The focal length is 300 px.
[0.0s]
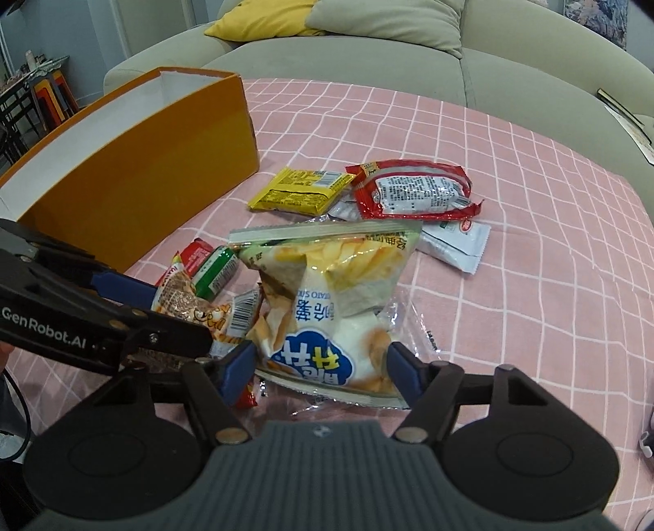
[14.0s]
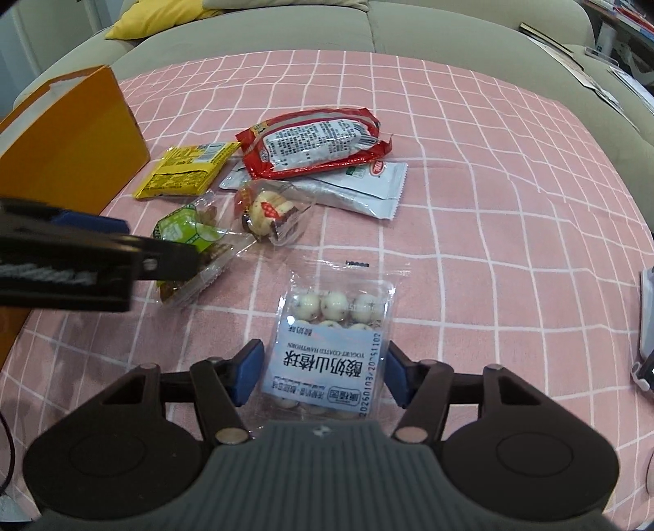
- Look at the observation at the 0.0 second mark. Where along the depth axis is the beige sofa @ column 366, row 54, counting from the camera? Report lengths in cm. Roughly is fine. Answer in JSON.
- {"estimate_cm": 56}
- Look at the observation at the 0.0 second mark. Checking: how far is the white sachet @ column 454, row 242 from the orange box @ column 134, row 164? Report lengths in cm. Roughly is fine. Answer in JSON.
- {"estimate_cm": 27}
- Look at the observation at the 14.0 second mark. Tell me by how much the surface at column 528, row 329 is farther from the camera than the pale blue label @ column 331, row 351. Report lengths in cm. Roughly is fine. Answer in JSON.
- {"estimate_cm": 3}
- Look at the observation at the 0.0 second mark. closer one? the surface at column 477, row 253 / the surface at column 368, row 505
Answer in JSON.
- {"estimate": "surface at column 368, row 505"}
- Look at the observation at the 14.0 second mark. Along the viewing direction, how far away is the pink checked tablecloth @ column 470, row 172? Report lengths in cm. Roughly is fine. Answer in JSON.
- {"estimate_cm": 22}
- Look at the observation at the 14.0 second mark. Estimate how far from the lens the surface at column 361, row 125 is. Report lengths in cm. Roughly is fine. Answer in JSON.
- {"estimate_cm": 22}
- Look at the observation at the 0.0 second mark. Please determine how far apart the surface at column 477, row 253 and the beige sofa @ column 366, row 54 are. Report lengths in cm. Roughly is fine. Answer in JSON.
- {"estimate_cm": 59}
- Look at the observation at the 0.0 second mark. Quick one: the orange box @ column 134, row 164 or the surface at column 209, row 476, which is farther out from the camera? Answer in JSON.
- {"estimate": "orange box @ column 134, row 164"}
